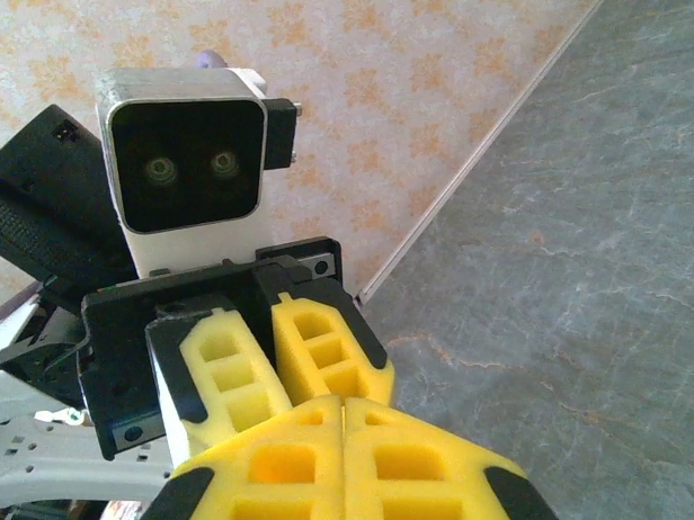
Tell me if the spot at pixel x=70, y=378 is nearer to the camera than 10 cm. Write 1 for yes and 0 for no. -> 0
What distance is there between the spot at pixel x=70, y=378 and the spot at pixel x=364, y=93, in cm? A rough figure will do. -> 50 cm.
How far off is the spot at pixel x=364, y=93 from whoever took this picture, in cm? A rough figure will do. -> 60 cm.
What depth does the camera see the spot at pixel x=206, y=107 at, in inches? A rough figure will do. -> 5 in.
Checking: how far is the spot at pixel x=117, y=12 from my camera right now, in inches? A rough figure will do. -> 20 in.
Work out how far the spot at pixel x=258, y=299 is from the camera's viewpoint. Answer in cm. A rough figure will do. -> 15 cm.
